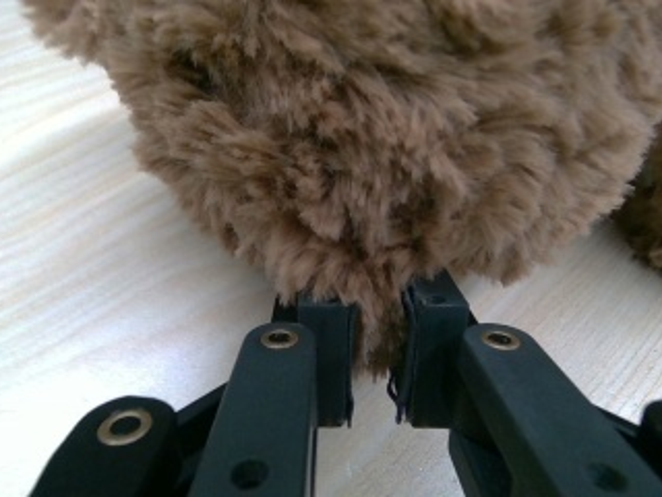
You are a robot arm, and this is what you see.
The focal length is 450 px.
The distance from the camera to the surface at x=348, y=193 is 0.08 m.
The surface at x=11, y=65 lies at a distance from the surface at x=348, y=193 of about 0.22 m.
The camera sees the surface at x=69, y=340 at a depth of 0.13 m.
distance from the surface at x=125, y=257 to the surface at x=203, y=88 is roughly 0.09 m
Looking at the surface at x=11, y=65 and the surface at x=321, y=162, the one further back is the surface at x=11, y=65.
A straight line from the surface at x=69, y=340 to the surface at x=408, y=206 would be 0.11 m long.
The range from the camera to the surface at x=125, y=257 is 0.15 m.
